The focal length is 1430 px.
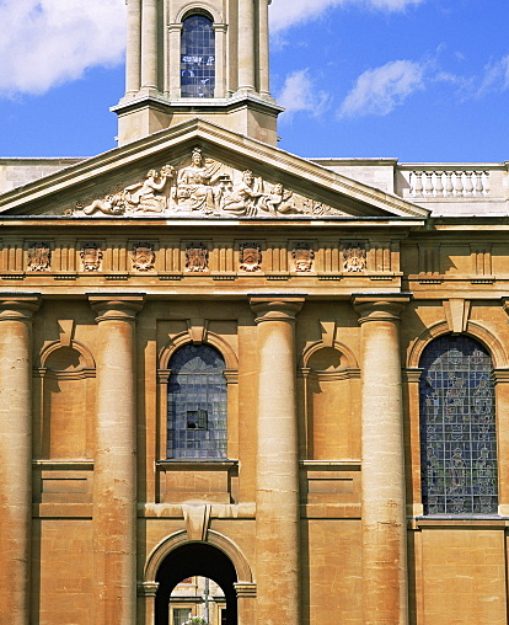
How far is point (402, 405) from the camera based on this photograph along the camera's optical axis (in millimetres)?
33993

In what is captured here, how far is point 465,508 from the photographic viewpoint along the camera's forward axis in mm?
33988

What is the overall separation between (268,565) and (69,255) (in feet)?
28.4

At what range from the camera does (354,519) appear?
3332 centimetres

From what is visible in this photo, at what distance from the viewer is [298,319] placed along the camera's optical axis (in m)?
34.1

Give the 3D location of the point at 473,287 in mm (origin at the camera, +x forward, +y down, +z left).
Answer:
(34764, -605, -5290)

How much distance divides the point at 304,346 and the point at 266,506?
401 cm

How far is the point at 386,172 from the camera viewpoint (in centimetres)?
3515

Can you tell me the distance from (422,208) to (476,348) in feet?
12.1

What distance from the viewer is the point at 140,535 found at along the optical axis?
32.9 metres

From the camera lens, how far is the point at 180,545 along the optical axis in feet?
109

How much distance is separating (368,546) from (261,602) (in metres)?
2.77

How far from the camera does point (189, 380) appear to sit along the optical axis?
3410cm

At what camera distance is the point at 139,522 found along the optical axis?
3297cm

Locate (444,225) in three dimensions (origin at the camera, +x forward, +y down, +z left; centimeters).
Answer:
(3485, -210, -459)

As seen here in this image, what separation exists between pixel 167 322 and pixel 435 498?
25.0ft

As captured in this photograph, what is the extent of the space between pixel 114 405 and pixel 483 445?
8863mm

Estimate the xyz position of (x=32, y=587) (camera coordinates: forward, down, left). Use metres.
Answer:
(32.48, 6.32, 5.10)
